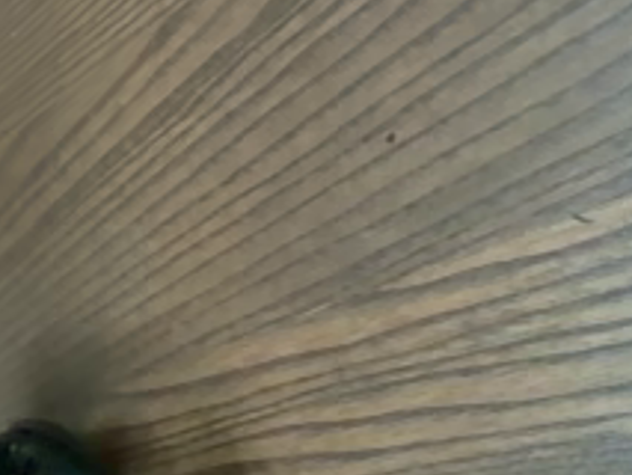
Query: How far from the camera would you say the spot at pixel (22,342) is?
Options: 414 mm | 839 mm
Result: 414 mm
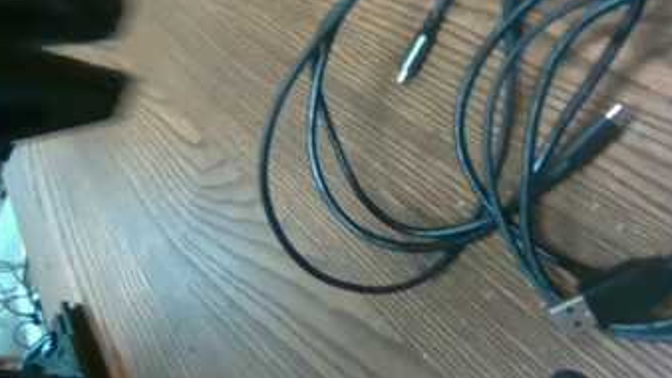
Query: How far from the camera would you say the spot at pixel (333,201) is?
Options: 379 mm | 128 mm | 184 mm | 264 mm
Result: 379 mm
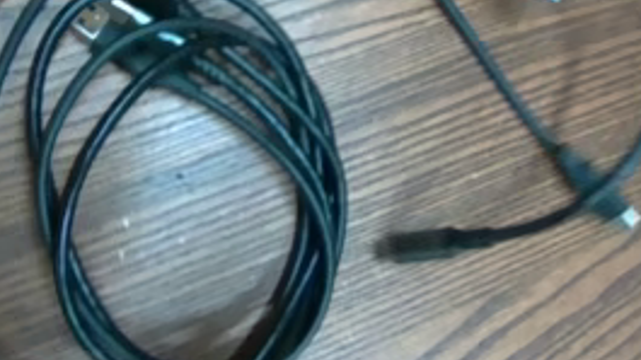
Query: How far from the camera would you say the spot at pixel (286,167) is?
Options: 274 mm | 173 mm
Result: 274 mm
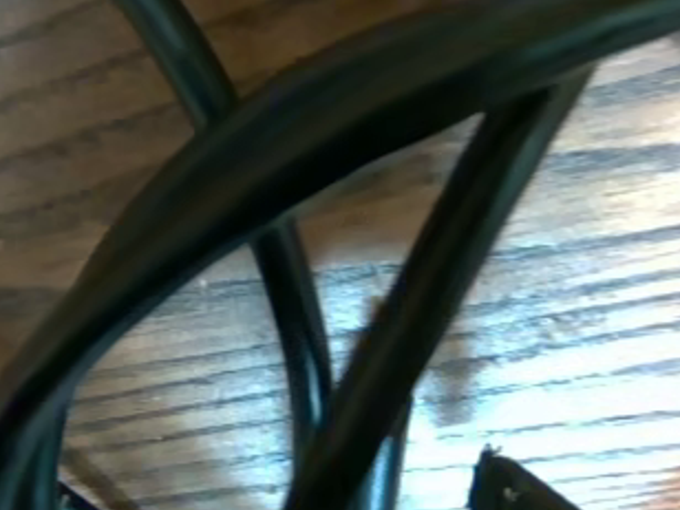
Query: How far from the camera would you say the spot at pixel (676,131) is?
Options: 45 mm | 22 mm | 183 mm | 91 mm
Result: 91 mm
